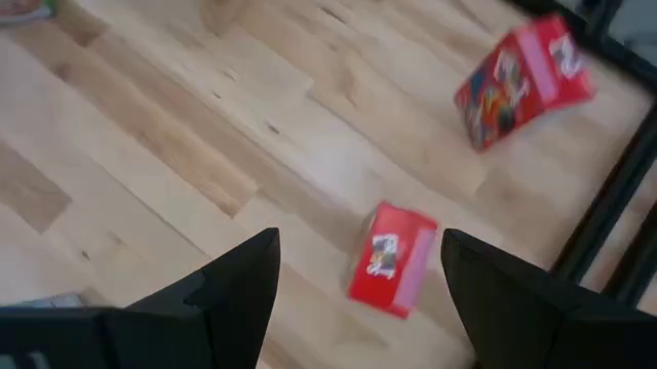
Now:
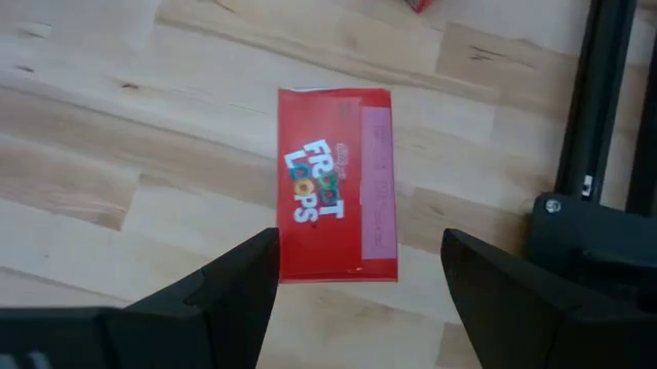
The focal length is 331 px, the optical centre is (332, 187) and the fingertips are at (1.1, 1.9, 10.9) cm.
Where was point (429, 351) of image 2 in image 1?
out of view
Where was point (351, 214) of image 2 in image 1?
[395, 278]
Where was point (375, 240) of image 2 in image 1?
[402, 296]
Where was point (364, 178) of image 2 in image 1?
[410, 261]
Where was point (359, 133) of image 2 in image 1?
[414, 239]
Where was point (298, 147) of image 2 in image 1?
[381, 234]
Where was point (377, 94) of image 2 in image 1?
[431, 224]
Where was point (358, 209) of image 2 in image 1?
[400, 277]
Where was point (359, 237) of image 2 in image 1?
[398, 291]
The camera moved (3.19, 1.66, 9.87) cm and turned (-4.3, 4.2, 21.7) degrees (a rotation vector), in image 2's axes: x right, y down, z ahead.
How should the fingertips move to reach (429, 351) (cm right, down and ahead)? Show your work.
Same point in image 1: out of view, so can't triangulate
Depth ≈ 20.0 cm
Right of the camera = (x − centre x) × depth / focal length = (429 − 332) × 20.0 / 331 = 5.9 cm
Down from the camera = (y − centre y) × depth / focal length = (351 − 187) × 20.0 / 331 = 9.9 cm
Offset = (right, down, depth) − fingertips = (5.9, 9.9, 20.0) − (1.1, 1.9, 10.9) = (4.8, 8.0, 9.1) cm
If I closed now, would that point be between the fingertips? no
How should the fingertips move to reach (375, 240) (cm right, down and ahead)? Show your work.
Same point in image 1: (402, 296)
Lens distortion: small
With the camera's turn undone = (402, 296) rotated by (4.3, -4.2, -21.7) degrees = (406, 240)
Disparity in x = 406 − 375 = 31 px
Pixels from centre = 406 − 332 = 74 px
Depth = (focal length × move right − pixels from centre × move ahead) / disparity = (331 × 3.19 − 74 × 9.87) / 31 = (1055.89 − 730.38) / 31 = 325.51 / 31 = 10.5 cm
Right of the camera = (x − centre x) × depth / focal length = (375 − 332) × 10.5 / 331 = 1.4 cm
Down from the camera = (y − centre y) × depth / focal length = (240 − 187) × 10.5 / 331 = 1.7 cm
Offset = (right, down, depth) − fingertips = (1.4, 1.7, 10.5) − (1.1, 1.9, 10.9) = (0.3, -0.2, -0.4) cm
If I closed now, would that point be between the fingertips? yes
